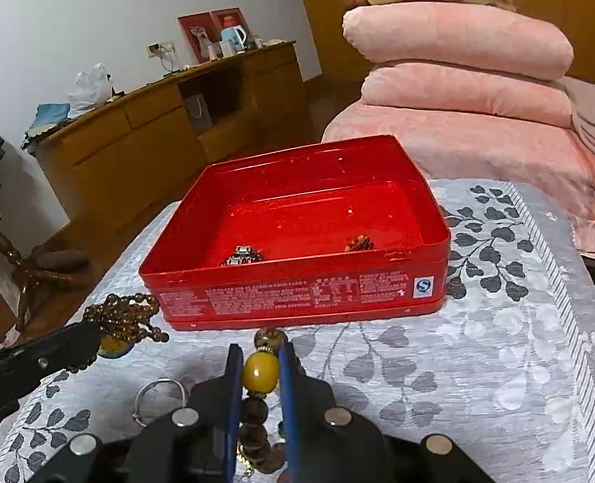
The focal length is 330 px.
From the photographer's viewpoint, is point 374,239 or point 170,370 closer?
point 170,370

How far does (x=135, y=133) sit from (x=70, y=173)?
0.394 meters

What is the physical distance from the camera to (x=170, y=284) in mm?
247

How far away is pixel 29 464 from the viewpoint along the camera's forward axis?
6.52 inches

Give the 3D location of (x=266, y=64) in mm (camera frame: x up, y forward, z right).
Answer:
(1352, 2260, -202)

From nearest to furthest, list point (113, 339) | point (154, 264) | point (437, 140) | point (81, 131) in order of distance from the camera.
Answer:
point (113, 339) < point (154, 264) < point (437, 140) < point (81, 131)

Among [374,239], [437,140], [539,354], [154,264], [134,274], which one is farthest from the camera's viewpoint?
[437,140]

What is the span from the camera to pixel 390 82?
2.729 feet

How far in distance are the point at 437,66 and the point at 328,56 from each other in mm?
3330

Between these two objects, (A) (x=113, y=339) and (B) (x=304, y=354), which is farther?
(B) (x=304, y=354)

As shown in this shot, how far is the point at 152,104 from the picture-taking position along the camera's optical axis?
1.546 meters

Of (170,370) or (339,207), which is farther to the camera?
(339,207)

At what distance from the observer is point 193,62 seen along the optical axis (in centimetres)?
221.7

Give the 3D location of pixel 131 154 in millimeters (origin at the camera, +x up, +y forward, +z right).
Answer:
(464, 1501, -826)

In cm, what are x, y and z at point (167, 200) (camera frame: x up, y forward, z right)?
(23.4, 169.1, -69.5)

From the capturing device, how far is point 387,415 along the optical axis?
18.6cm

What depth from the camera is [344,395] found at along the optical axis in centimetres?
20.4

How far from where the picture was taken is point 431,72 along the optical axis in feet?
2.472

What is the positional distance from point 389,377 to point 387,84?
2.794 feet

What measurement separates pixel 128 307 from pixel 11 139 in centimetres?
188.0

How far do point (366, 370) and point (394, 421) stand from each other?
0.045 metres

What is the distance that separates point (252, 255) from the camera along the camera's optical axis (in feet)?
1.070

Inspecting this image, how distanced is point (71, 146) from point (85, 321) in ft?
4.841
